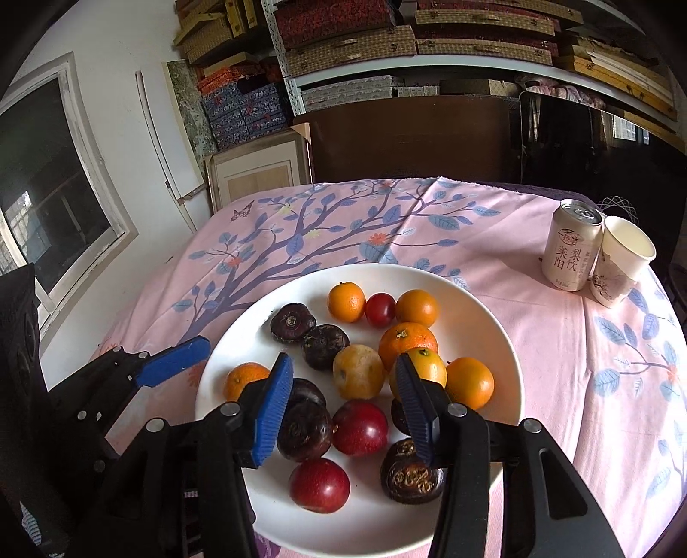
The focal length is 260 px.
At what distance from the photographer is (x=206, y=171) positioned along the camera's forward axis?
4.092ft

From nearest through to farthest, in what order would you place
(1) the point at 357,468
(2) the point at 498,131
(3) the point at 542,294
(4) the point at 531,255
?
(1) the point at 357,468
(3) the point at 542,294
(4) the point at 531,255
(2) the point at 498,131

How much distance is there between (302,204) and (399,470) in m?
0.463

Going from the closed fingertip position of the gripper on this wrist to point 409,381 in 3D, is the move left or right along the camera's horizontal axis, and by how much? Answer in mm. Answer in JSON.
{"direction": "right", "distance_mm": 24}

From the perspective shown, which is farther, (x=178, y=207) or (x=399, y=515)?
(x=178, y=207)

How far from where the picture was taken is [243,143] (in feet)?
3.648

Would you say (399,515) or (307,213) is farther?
(307,213)

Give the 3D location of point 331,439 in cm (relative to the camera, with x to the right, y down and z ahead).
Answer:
(-0.8, 8.6, 13.9)

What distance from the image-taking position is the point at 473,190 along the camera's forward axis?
40.4cm

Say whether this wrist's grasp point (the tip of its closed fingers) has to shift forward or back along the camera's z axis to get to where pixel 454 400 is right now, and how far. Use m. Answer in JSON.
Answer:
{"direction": "forward", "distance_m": 0.029}

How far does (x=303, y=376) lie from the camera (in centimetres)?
22.3

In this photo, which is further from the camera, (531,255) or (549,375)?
(531,255)

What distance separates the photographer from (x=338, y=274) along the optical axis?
0.899 ft

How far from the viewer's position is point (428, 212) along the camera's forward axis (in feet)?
1.238

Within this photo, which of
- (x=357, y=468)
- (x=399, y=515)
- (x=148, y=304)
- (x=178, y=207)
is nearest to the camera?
(x=399, y=515)

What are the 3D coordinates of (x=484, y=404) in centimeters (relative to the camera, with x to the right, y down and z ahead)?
(10.1, 8.1, 16.1)

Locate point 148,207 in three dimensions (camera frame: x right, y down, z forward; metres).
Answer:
(-0.987, -0.425, 1.002)

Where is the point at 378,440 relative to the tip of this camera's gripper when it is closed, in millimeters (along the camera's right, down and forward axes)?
(19, 55, 15)

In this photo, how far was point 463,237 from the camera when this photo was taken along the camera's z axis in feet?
1.059

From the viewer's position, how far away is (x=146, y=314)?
340 millimetres

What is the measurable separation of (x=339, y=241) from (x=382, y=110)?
80.5cm

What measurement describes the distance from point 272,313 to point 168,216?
1.286m

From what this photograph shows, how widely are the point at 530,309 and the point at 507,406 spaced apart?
4.97 inches

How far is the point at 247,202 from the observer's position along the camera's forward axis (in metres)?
0.582

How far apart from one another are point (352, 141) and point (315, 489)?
1.123 meters

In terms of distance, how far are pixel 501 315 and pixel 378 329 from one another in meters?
0.125

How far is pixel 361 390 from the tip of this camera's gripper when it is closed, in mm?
56
